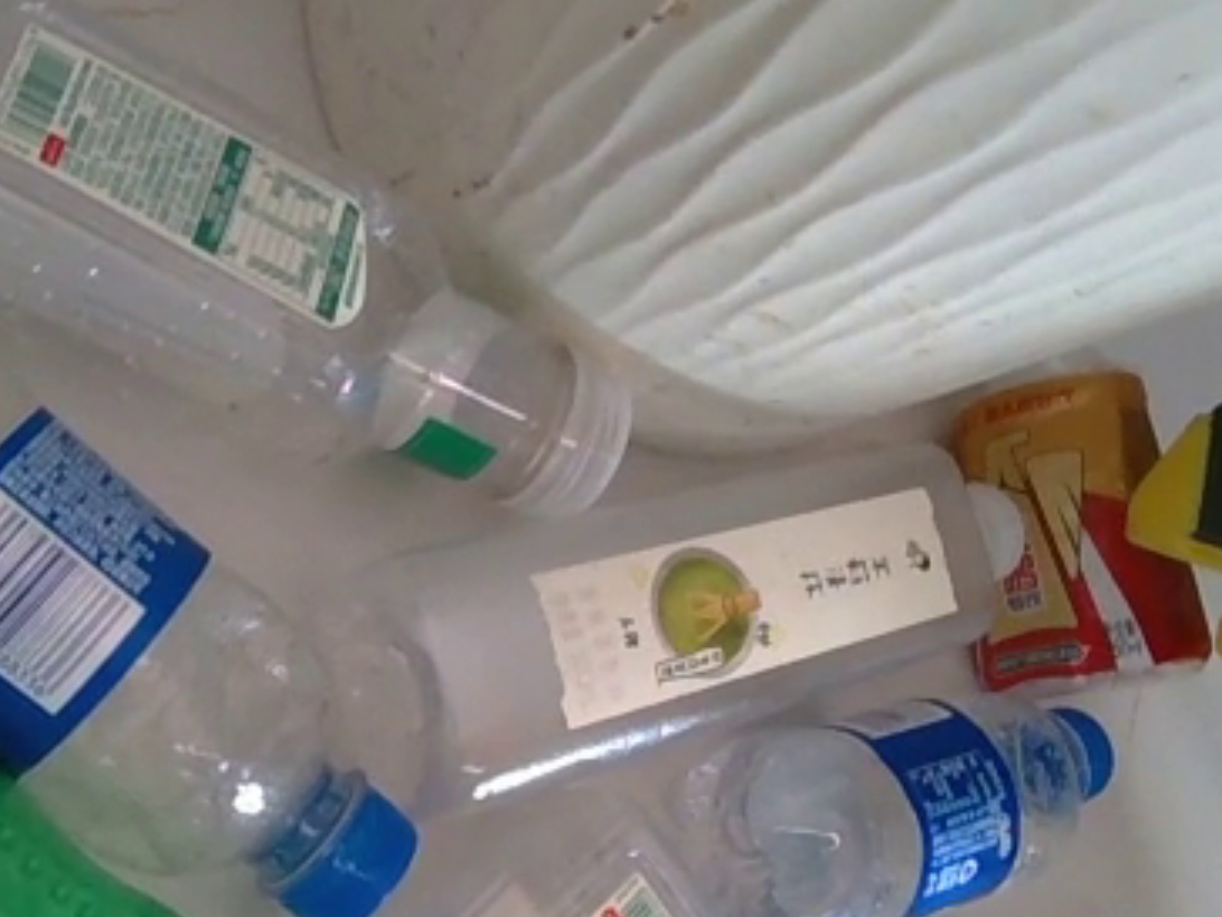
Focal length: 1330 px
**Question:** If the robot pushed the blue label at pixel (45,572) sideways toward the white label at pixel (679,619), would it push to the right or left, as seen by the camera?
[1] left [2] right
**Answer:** [2] right

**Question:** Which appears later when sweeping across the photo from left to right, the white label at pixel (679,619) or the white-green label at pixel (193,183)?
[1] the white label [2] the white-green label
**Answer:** [1] the white label

